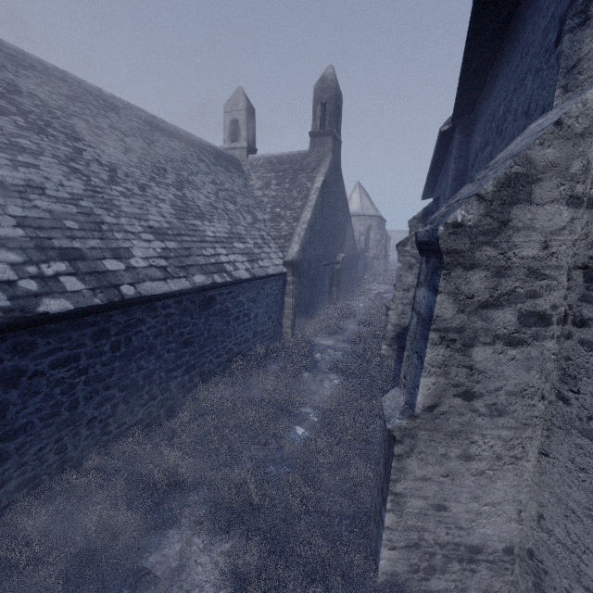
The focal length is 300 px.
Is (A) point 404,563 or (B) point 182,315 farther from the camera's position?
(B) point 182,315

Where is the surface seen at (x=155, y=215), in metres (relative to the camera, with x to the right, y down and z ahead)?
(-3.52, -2.02, 7.39)

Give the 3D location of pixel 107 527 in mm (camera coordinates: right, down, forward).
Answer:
(-2396, 2938, 3768)

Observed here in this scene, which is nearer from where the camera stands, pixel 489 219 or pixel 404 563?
pixel 489 219

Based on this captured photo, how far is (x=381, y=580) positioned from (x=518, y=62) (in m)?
6.58

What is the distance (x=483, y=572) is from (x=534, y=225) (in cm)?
350

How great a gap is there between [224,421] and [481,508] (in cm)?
453

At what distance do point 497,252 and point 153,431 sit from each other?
660 centimetres

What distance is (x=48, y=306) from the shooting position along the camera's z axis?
157 inches

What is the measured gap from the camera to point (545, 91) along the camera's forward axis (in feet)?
9.63

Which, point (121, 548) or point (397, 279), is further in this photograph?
point (397, 279)

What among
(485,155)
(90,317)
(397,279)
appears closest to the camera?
(90,317)

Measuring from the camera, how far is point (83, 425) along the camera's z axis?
4699 millimetres

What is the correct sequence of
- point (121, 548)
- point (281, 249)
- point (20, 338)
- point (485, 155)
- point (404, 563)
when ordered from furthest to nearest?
1. point (281, 249)
2. point (485, 155)
3. point (20, 338)
4. point (121, 548)
5. point (404, 563)

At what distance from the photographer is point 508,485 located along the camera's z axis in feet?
9.48

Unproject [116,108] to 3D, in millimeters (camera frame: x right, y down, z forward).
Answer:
(-6491, -6758, 10680)

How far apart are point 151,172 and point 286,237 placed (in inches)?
218

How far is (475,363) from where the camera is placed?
2697mm

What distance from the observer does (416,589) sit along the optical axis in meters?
3.17

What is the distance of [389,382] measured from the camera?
8016 millimetres

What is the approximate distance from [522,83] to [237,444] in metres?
6.86

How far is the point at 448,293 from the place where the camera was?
2598mm

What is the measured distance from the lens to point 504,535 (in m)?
2.99
